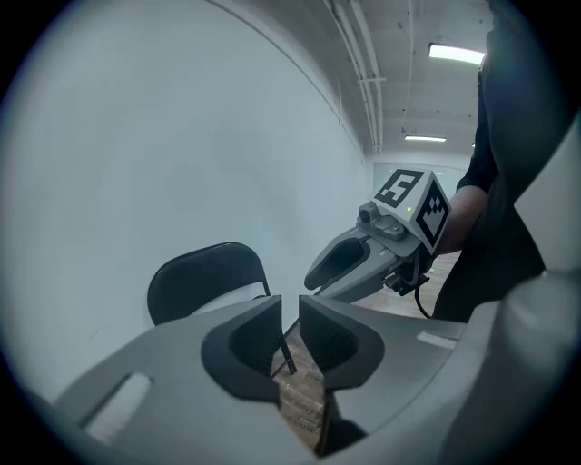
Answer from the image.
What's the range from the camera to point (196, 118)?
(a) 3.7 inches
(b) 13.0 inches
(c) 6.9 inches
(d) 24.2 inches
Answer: (b) 13.0 inches
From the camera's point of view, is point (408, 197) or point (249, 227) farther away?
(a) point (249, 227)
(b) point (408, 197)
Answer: (a) point (249, 227)
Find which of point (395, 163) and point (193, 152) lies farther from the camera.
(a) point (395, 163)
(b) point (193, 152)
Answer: (a) point (395, 163)
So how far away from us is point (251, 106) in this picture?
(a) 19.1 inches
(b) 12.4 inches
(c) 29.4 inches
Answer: (a) 19.1 inches
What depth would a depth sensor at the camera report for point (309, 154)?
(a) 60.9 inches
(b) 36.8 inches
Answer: (b) 36.8 inches
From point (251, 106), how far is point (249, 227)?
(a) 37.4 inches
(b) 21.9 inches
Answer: (b) 21.9 inches
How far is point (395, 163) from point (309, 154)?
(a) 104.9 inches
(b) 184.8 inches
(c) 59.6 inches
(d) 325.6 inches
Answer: (b) 184.8 inches
